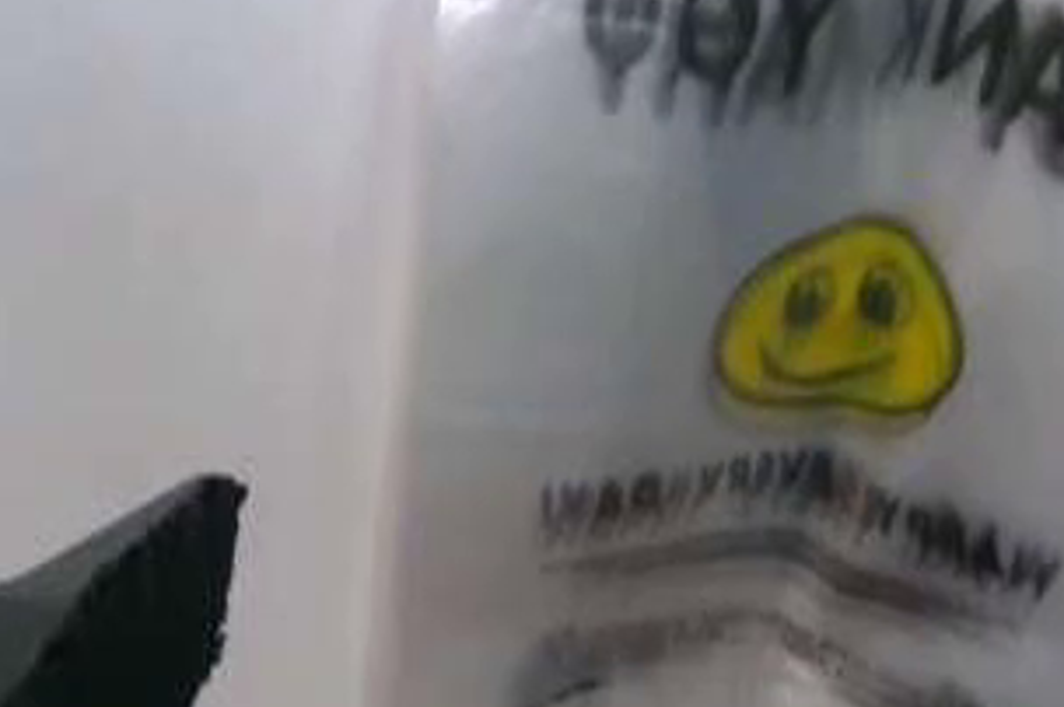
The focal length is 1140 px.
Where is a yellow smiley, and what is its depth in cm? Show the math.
Location: (841, 323)
Endpoints: (722, 316), (957, 316)
Apparent size = 957 - 722 = 235 px
True size ≈ 8.9 cm
Depth = focal length · true size / apparent size = 1140 · 8.9 / 235 = 43.2 cm
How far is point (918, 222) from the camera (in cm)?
41.2
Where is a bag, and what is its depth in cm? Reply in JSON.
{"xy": [831, 120], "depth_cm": 37.7}
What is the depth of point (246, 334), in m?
0.382
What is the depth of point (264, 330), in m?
0.383
